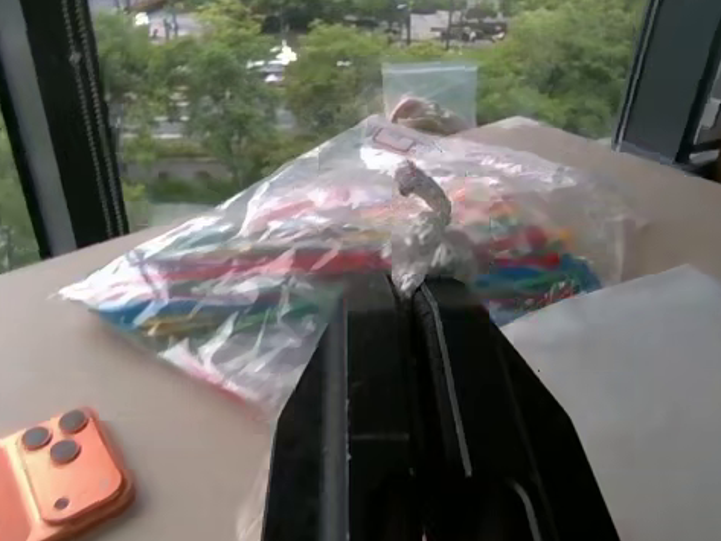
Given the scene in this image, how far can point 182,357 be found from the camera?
0.350 m

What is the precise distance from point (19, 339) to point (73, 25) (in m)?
0.723

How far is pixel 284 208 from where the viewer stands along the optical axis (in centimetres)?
44.3

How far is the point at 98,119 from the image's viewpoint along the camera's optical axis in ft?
3.244

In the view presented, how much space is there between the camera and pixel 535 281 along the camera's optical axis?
1.304 ft

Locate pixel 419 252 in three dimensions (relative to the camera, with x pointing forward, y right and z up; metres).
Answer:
(0.097, 0.010, 0.003)

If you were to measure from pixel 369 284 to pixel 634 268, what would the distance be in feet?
1.387

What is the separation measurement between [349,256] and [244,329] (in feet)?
0.272

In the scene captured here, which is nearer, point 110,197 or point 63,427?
point 63,427

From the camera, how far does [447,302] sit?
8.1cm

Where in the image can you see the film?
(422, 212)

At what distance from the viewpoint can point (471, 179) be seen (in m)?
0.505

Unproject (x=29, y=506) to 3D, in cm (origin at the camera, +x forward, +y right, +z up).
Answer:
(26.3, -14.6, -10.5)

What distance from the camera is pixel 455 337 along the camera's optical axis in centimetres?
7.4

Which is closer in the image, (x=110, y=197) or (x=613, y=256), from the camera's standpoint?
(x=613, y=256)

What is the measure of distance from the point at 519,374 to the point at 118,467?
0.264 m

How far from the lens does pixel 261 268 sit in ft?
1.258
